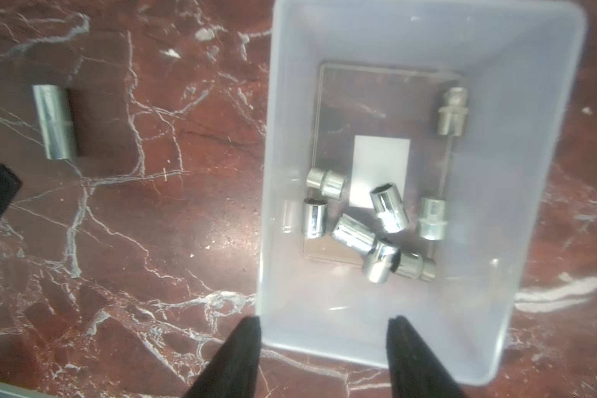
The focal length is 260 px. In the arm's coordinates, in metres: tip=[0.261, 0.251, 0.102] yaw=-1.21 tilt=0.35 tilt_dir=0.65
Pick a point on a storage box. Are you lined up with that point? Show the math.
Storage box: pixel (535, 192)
Going straight down, the gripper lands at: (336, 241)
Error right in the picture ≈ 0.078 m
Error up in the picture ≈ 0.046 m
Picture right, in the arm's axes = (cos(yaw), sin(yaw)) = (cos(-1.21), sin(-1.21)) = (0.353, -0.936)
Picture up, in the arm's axes = (-sin(yaw), cos(yaw)) = (0.936, 0.353)
Move = error right × picture right + error up × picture up = 0.078 × (0.353, -0.936) + 0.046 × (0.936, 0.353) = (0.071, -0.057) m
New position = tip + move = (0.261, 0.251) + (0.071, -0.057) = (0.332, 0.194) m
Length of the move = √(0.071² + (-0.057)²) = 0.091 m
Lined up (within 0.02 m)? 0.091 ≥ 0.02, so no
